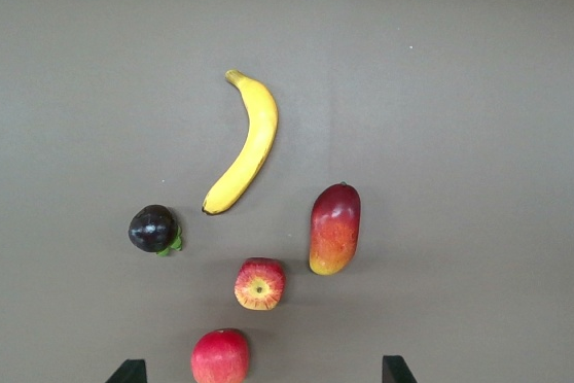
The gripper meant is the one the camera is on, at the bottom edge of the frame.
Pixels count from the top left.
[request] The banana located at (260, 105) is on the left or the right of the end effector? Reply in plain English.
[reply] Relative to the gripper, the banana located at (260, 105) is on the left.
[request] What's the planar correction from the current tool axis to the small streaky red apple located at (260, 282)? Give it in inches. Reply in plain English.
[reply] In the end effector's frame, pointing the fingers straight at the small streaky red apple located at (260, 282) calls for a shift of 1.2 in left and 2.0 in down.
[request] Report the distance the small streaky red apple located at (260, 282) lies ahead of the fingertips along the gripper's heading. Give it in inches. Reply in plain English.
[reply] In the pointing direction, the distance still to close between the jaws and the small streaky red apple located at (260, 282) is 13.0 in.
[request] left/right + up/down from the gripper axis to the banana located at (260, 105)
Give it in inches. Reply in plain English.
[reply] Aligning the claw with the banana located at (260, 105) in the gripper frame takes 1.2 in left and 6.7 in up.
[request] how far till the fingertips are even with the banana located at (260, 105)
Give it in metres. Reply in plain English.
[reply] The fingertips would come level with the banana located at (260, 105) after a forward move of 0.357 m.
